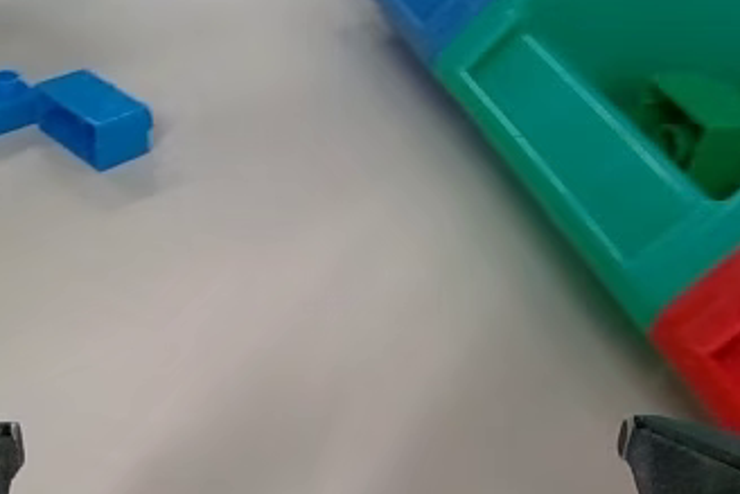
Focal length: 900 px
To grasp the blue block at pixel column 95, row 118, the gripper must open about 2.4 cm.
Measured end to end, the blue block at pixel column 95, row 118 is approximately 3.9 cm.
